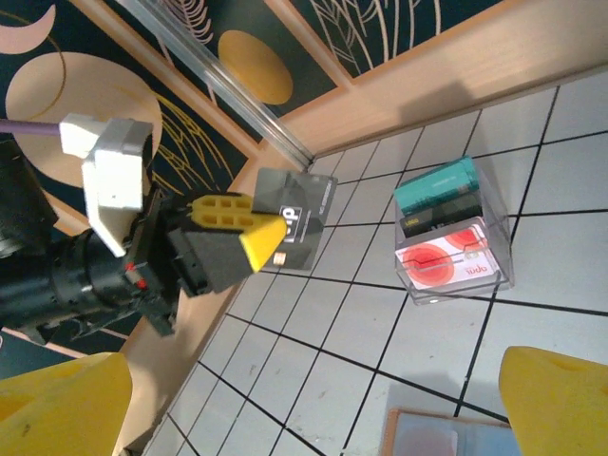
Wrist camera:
Q: What's the depth of the dark grey card at pixel <298, 218> in this frame?
A: 26.2 centimetres
Q: i need the depth for the spot at <33, 142>
A: 63.9 centimetres
Q: Distance, the spot at <33, 142> to the dark grey card at pixel <298, 218>?
A: 61.4 centimetres
Q: Has the spot at <501, 50> got more than 90 centimetres of space between it and the camera?
A: Nope
Q: how far behind the spot at <414, 222>, depth-wise, is the spot at <236, 324>?
A: 26.4 centimetres
Q: how far away is the spot at <571, 349> from the camera in this shot
A: 28.7 centimetres
Q: Give the depth of the spot at <318, 104> relative to the camera.
A: 76.8 centimetres
